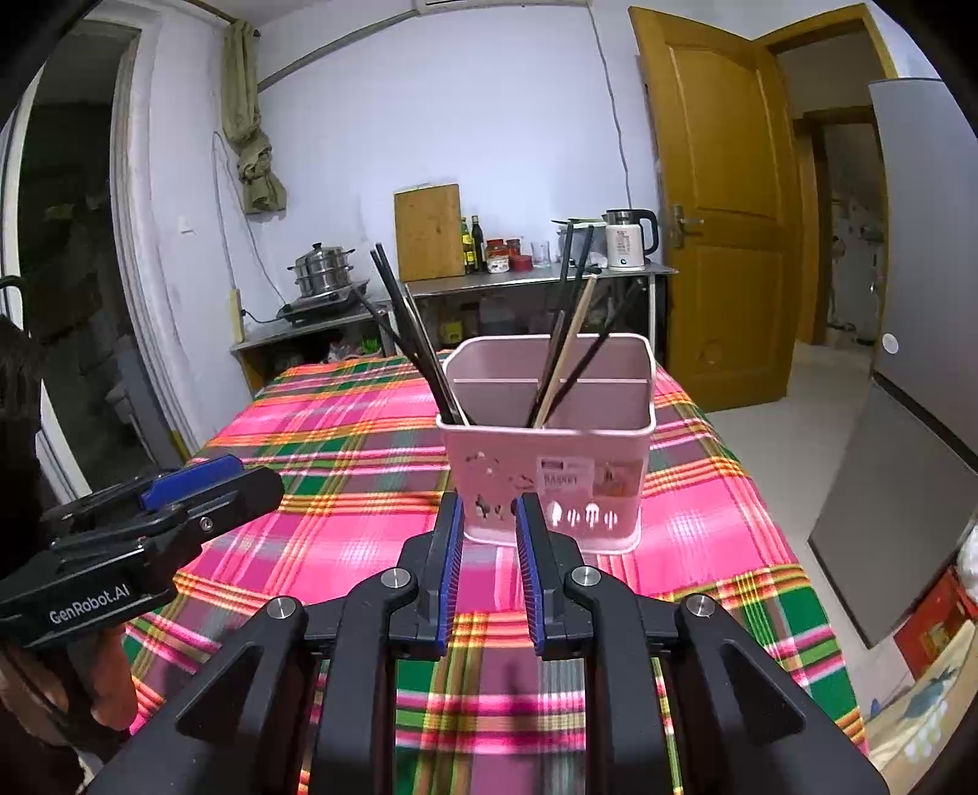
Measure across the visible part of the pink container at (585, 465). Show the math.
True span: about 13.6 cm
Edges: (443, 441), (649, 444)
Span in the image = sqrt((649 - 443)^2 + (444 - 441)^2) = 206 px
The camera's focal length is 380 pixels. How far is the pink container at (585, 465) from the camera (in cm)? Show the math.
Distance = focal length * true span / span in the image = 380 * 13.6 / 206 = 25.1 cm
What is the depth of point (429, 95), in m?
1.282
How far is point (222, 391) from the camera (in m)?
1.285
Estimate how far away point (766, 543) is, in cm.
21.8
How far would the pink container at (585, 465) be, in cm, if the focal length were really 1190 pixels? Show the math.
Distance = focal length * true span / span in the image = 1190 * 13.6 / 206 = 78.6 cm
